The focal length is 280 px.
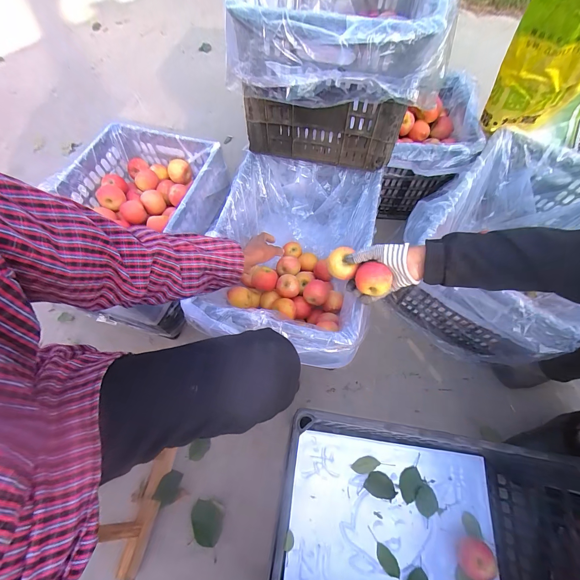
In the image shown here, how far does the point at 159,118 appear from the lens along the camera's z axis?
1166 millimetres

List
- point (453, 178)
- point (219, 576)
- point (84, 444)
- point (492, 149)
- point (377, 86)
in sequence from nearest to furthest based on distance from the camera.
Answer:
point (84, 444)
point (377, 86)
point (219, 576)
point (492, 149)
point (453, 178)

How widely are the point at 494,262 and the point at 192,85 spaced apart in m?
1.373

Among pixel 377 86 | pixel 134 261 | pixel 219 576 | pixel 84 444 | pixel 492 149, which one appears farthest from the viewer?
pixel 492 149

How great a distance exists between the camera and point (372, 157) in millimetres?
625

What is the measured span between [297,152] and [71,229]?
53.0cm

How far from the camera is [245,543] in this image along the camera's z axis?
1.908ft

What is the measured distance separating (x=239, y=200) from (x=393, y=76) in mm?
392

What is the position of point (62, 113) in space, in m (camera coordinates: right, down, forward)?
(-0.965, -0.748, 1.203)

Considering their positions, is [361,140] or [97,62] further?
[97,62]

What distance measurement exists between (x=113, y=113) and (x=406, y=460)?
161.3 centimetres

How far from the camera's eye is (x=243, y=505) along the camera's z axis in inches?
24.30

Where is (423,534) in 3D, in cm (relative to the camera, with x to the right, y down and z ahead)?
(27.7, 50.8, 58.9)

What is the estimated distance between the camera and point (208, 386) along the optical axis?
0.304 m

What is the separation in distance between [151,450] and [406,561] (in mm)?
577

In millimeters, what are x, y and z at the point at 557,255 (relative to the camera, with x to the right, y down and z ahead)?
(334, -44, 353)

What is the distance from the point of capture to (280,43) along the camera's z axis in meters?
0.436

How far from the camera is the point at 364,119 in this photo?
554 millimetres

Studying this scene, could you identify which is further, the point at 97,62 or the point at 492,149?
the point at 97,62

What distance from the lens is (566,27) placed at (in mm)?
474

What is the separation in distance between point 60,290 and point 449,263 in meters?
0.497

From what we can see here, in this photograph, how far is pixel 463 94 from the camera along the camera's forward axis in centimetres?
73.3

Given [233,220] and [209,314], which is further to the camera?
[233,220]
